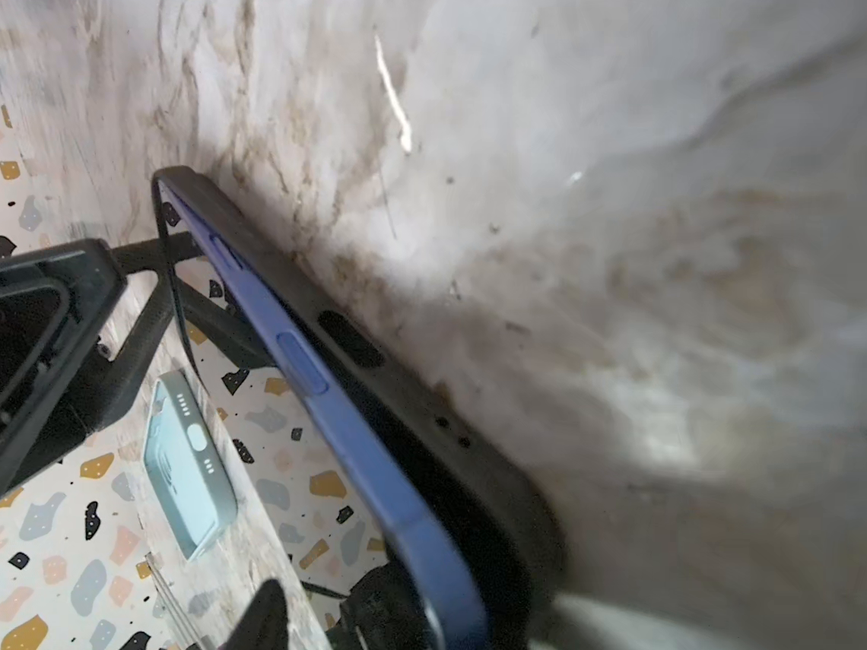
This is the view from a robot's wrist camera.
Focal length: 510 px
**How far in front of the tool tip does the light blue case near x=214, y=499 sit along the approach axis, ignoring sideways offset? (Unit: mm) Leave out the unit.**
110

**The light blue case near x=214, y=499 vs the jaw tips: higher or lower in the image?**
Higher

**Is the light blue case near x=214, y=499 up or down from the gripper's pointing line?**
down

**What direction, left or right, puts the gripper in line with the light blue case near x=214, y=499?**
left

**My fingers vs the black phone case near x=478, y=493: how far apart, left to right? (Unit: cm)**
right by 1.7

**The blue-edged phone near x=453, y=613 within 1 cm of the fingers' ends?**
No

